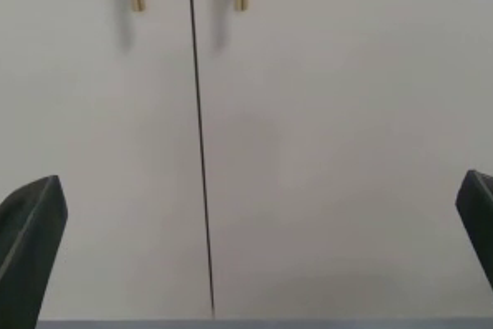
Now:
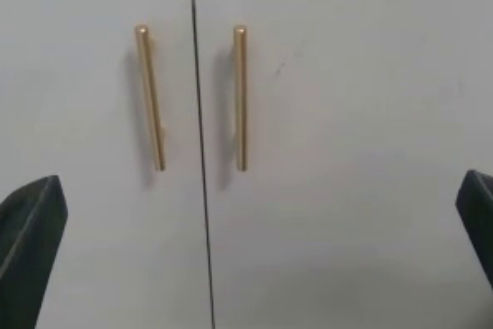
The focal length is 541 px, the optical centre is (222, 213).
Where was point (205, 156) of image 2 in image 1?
[196, 1]
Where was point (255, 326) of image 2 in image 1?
[258, 249]
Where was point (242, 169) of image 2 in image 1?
[241, 9]
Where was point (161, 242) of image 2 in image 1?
[144, 130]
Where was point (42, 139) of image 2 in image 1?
out of view
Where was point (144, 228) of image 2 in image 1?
[124, 111]
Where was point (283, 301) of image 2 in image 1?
[291, 214]
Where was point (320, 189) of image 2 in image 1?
[335, 51]
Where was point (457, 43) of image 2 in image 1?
out of view
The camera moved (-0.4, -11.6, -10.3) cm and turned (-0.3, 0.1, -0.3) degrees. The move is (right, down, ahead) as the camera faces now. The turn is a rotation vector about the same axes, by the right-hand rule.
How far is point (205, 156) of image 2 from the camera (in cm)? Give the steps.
In image 1: (196, 1)
Lens distortion: small
With the camera's turn undone = (196, 1) rotated by (0.3, -0.1, 0.3) degrees = (196, -2)
Disparity in y = -2 - 156 = -158 px
Pixels from centre = -2 - 213 = -215 px
Depth = (focal length × move down - pixels from centre × move ahead) / disparity = (541 × (-11.6) - (-215) × (-10.3)) / (-158) = (-6275.6 - 2214.5) / (-158) = -8490.1 / (-158) = 53.7 cm
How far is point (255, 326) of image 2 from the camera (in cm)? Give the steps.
In image 1: (258, 249)
Lens distortion: small
With the camera's turn undone = (258, 249) rotated by (0.3, -0.1, 0.3) degrees = (257, 246)
Disparity in y = 246 - 326 = -80 px
Pixels from centre = 246 - 213 = 33 px
Depth = (focal length × move down - pixels from centre × move ahead) / disparity = (541 × (-11.6) - 33 × (-10.3)) / (-80) = (-6275.6 - (-339.9)) / (-80) = -5935.7 / (-80) = 74.2 cm
